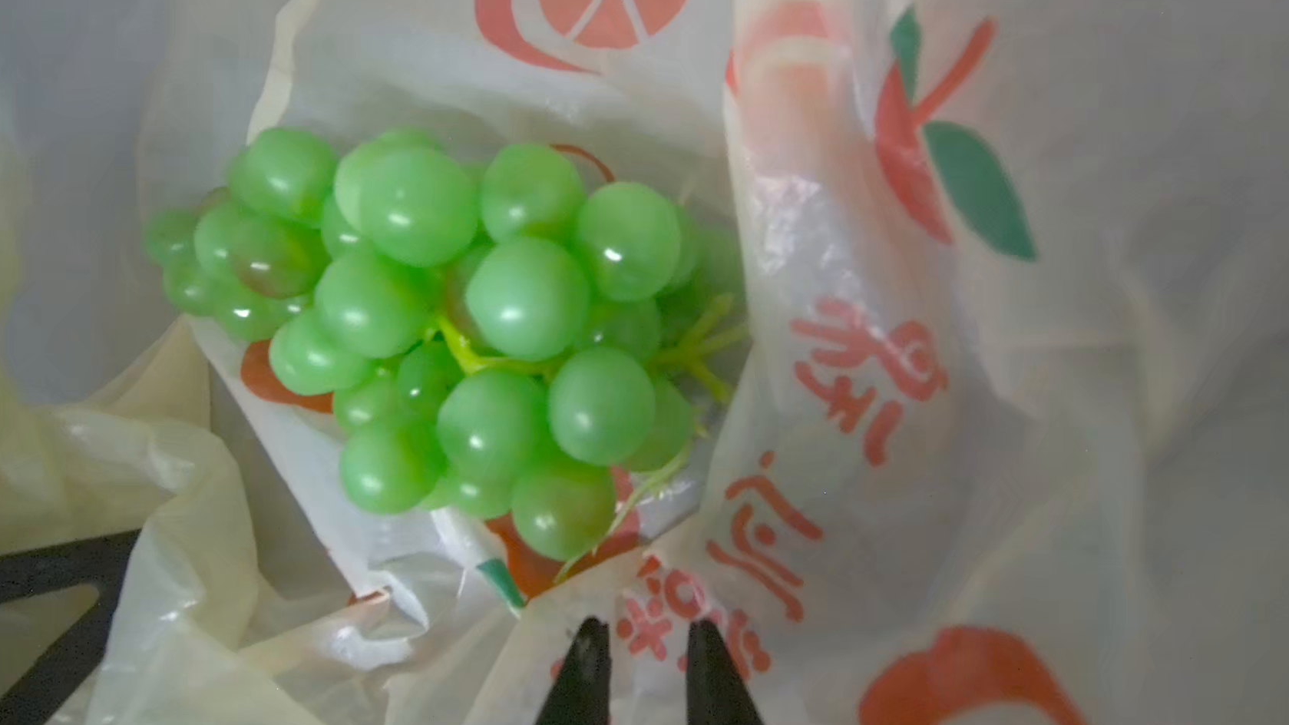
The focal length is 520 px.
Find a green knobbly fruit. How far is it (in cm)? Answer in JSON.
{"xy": [283, 169], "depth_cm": 11.2}
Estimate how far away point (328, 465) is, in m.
0.141
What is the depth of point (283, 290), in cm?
11.8
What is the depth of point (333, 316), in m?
0.093
